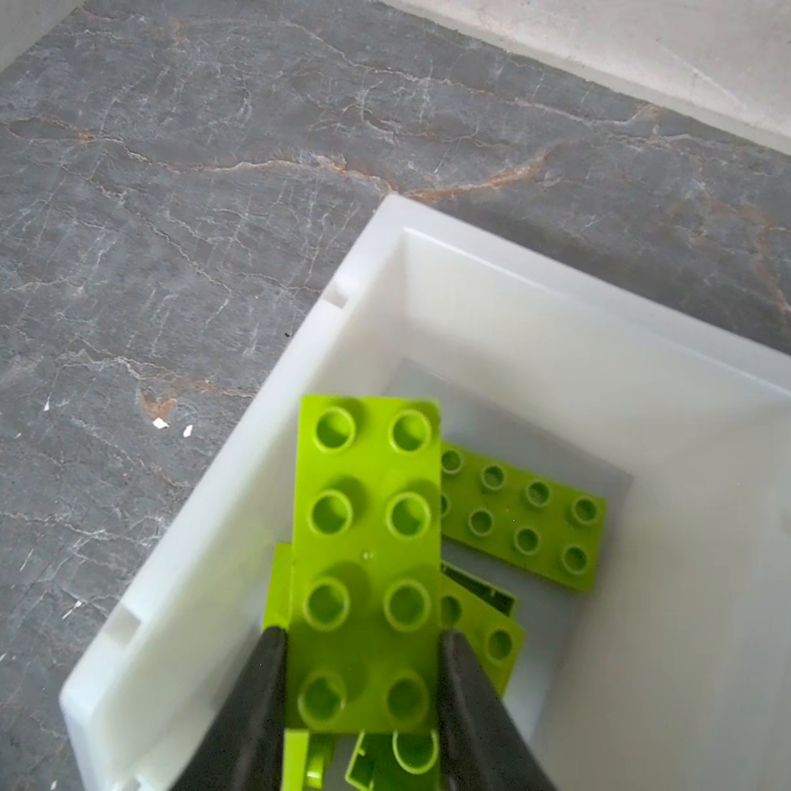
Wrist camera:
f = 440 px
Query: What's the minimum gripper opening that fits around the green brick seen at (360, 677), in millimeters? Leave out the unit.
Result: 29
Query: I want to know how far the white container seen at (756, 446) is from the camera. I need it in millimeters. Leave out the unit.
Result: 105
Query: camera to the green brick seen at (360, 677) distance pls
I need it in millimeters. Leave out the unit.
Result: 84
